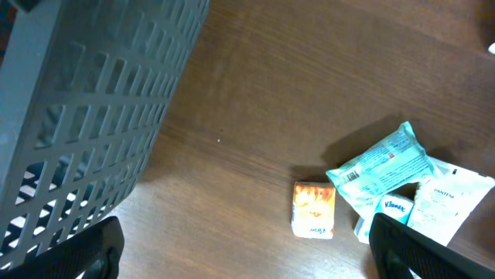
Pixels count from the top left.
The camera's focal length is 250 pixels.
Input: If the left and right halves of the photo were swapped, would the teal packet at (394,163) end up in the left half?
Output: Yes
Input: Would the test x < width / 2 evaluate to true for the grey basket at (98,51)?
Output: Yes
